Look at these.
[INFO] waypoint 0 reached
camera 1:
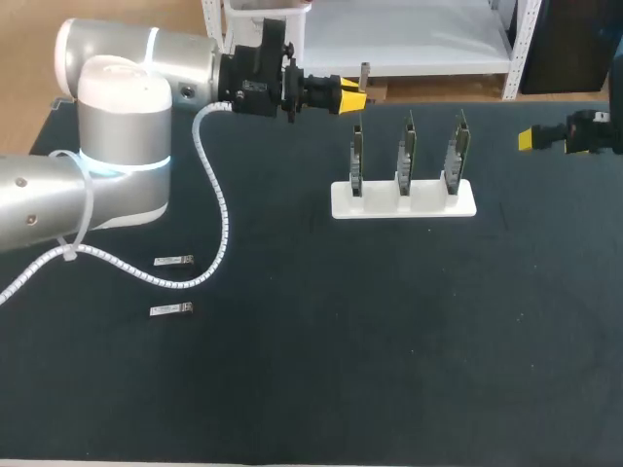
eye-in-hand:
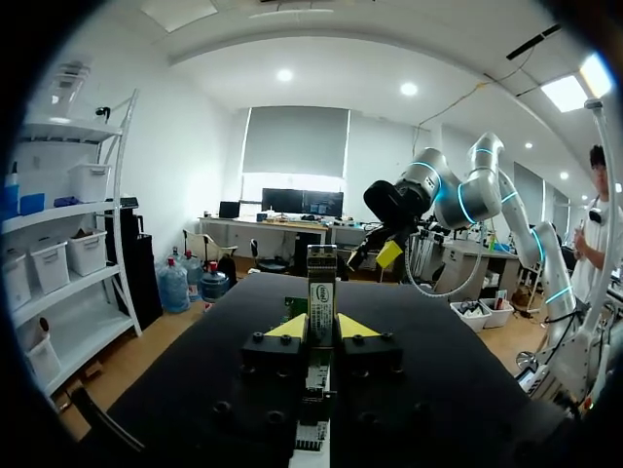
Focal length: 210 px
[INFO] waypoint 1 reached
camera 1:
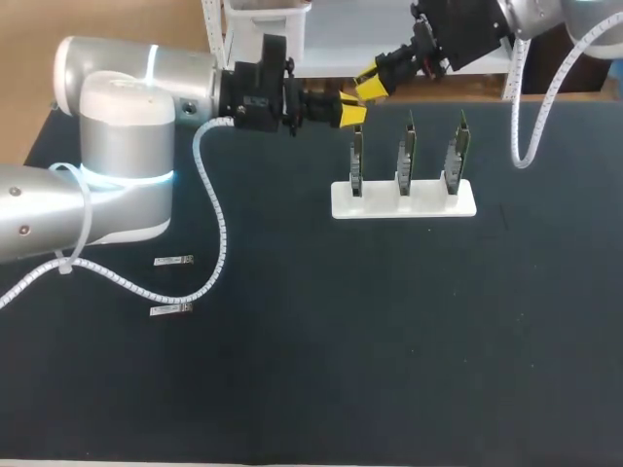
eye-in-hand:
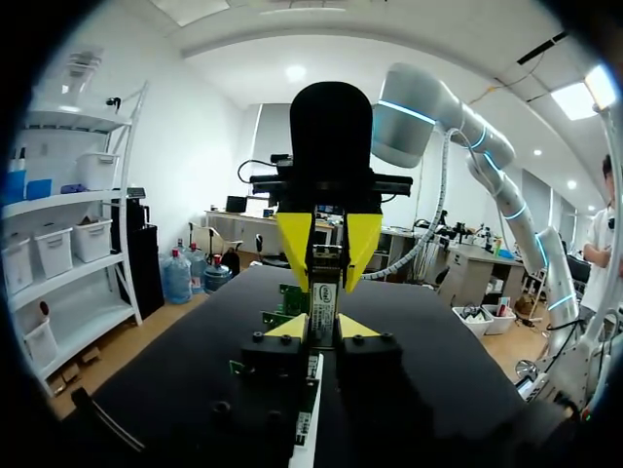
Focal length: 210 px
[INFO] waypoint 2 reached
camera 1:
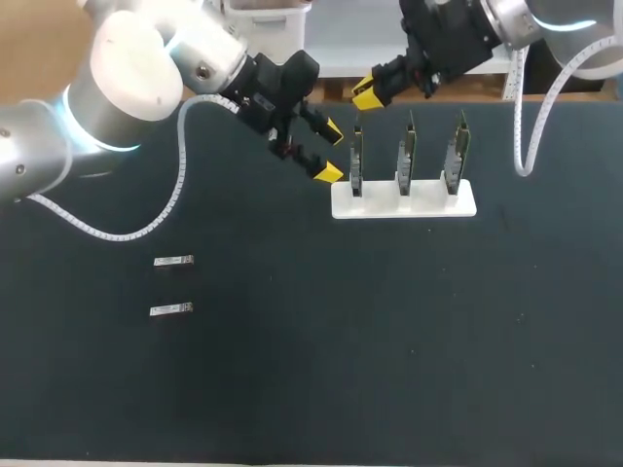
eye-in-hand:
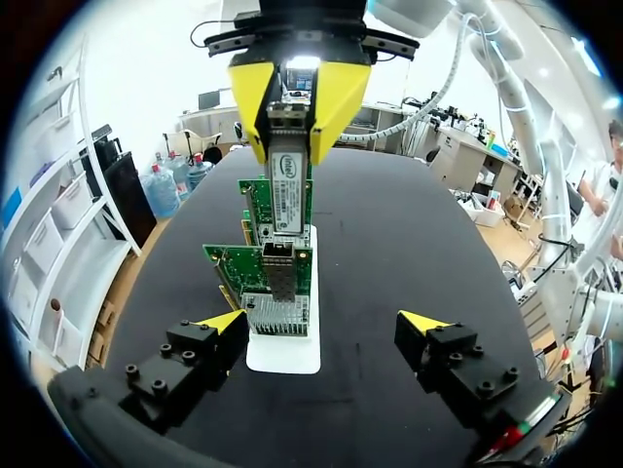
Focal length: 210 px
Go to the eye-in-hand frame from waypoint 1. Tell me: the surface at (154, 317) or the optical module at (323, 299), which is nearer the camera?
The optical module at (323, 299).

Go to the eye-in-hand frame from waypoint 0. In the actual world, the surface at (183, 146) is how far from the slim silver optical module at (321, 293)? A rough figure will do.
2.7m.

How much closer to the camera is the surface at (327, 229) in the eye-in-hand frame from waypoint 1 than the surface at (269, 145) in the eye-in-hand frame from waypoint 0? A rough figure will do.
0.5m.

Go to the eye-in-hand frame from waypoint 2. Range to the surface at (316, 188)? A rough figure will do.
0.4m.

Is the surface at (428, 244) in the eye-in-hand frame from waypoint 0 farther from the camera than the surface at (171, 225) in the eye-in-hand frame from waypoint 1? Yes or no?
Yes.

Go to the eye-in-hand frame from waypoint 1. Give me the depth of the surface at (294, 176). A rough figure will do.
0.2m.

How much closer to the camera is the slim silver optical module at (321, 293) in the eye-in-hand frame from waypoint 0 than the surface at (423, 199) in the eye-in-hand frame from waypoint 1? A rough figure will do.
2.7m.

